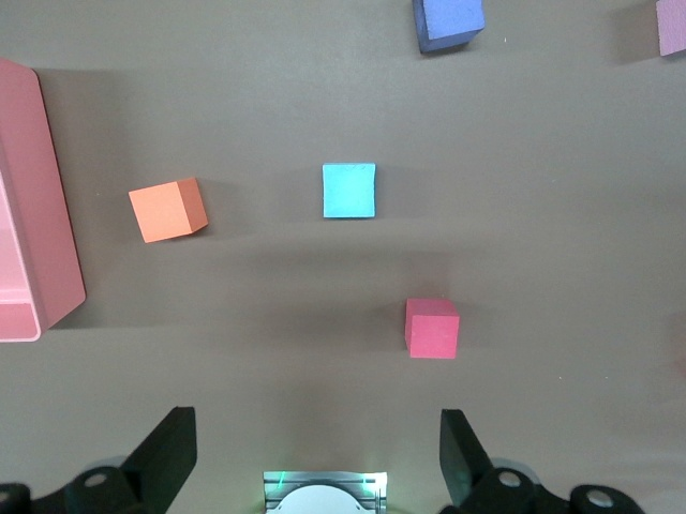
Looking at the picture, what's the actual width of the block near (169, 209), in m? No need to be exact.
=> about 0.08 m
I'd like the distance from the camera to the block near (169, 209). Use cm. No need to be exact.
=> about 48 cm
